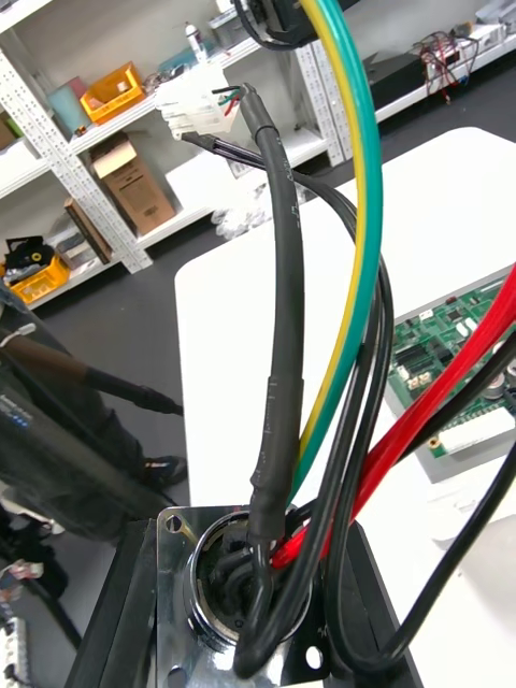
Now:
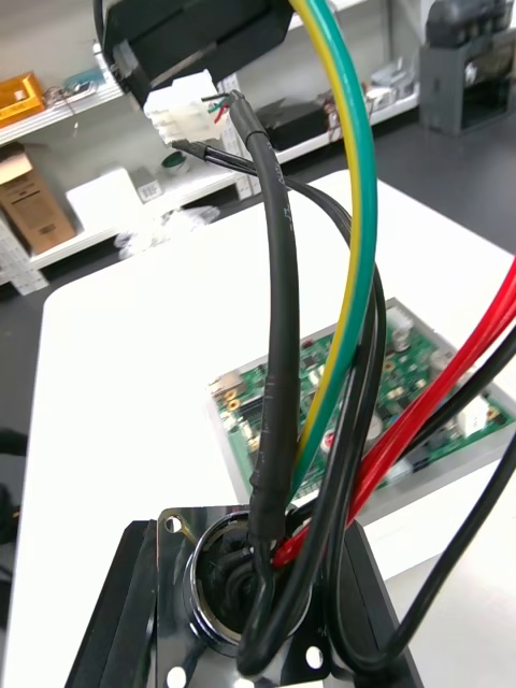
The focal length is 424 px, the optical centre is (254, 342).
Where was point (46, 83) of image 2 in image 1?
[144, 71]
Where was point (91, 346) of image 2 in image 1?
[221, 316]
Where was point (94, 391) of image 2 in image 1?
[229, 355]
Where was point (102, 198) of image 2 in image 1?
[199, 177]
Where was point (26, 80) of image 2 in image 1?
[128, 71]
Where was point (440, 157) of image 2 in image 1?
out of view
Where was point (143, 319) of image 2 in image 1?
[265, 290]
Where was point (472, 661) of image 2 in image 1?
out of view
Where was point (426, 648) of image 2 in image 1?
out of view
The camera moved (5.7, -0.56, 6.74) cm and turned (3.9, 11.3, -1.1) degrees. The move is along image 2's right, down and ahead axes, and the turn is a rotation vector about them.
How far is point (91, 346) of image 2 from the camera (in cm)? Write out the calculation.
Match in image 1: (221, 316)
Lens distortion: small
Without the rotation = (221, 316) rotated by (-3.9, -11.3, 1.1) degrees = (135, 343)
Parallax in x = 135 - 91 = 44 px
Pixels from centre = 135 - 254 = -119 px
Depth = (focal length * move right - pixels from centre * move ahead) / parallax = (424 * 5.7 - (-119) * 6.74) / 44 = (2416.8 - (-802.06)) / 44 = 3218.86 / 44 = 73.2 cm
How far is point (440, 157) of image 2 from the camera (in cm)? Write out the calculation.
Match in image 1: out of view, so can't triangulate
Estimated depth ~ 236.7 cm
